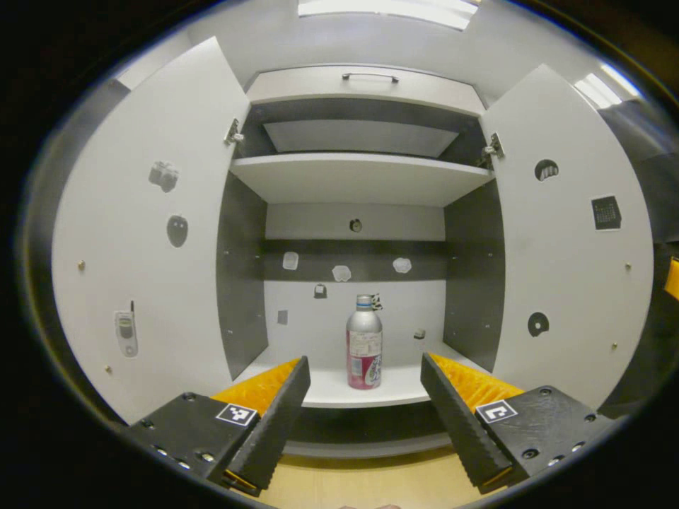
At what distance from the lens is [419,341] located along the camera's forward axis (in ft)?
1.789

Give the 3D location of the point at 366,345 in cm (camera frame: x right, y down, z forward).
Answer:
(3.8, 16.2, 32.6)

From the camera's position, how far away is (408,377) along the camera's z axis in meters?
0.355

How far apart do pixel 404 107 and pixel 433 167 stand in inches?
6.88

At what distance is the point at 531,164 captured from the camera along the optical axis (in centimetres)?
21.7

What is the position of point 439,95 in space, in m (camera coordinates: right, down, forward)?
(0.196, -0.392, 0.330)

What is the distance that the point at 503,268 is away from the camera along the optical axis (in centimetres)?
31.2

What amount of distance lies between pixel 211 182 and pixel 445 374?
35.3cm

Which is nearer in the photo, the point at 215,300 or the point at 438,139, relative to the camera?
the point at 215,300

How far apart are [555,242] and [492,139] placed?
25.8 centimetres

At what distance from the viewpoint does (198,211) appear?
247 millimetres

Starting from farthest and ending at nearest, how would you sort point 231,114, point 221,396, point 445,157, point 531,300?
1. point 445,157
2. point 231,114
3. point 531,300
4. point 221,396

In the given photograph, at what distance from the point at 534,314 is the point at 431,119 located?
47.8 cm

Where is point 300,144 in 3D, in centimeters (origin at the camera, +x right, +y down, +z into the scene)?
(-11.2, -33.5, 53.9)

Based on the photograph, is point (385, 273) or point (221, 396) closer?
point (221, 396)

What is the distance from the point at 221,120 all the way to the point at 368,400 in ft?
1.760

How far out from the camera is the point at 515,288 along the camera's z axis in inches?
10.52

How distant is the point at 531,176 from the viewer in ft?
0.732

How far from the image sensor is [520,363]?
215 millimetres

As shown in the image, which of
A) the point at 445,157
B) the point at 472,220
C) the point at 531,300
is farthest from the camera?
the point at 445,157

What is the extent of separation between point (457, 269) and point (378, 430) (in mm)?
480

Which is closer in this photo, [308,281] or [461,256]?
[461,256]

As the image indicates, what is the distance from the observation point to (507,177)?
0.929 ft
